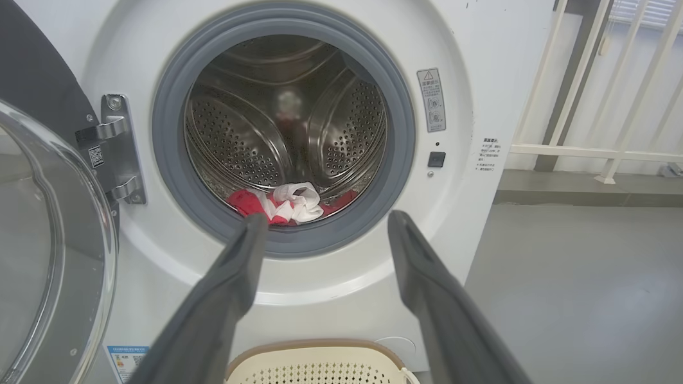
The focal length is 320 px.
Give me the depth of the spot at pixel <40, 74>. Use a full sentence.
The spot at pixel <40, 74> sits 23.6 centimeters from the camera.
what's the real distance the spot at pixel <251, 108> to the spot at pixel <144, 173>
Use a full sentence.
The straight-line distance between the spot at pixel <251, 108> and the spot at pixel <144, 173> is 37.1 centimeters.
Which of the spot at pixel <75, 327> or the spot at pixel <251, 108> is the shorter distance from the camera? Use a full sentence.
Between the spot at pixel <75, 327> and the spot at pixel <251, 108>, the one that comes first in depth is the spot at pixel <75, 327>.
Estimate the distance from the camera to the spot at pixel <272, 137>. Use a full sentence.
The spot at pixel <272, 137> has a depth from the camera of 73.9 centimeters.
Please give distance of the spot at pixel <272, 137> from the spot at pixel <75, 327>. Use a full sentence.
Taking depth into account, the spot at pixel <272, 137> and the spot at pixel <75, 327> are 54.4 centimeters apart.
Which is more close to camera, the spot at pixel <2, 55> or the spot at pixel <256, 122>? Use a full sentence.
Comparing the spot at pixel <2, 55> and the spot at pixel <256, 122>, the smaller distance from the camera belongs to the spot at pixel <2, 55>.
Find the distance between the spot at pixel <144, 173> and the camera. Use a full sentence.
Looking through the camera, the spot at pixel <144, 173> is about 37.8 centimeters away.
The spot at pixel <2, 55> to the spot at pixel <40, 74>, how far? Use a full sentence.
The spot at pixel <2, 55> and the spot at pixel <40, 74> sit about 3.1 centimeters from each other.
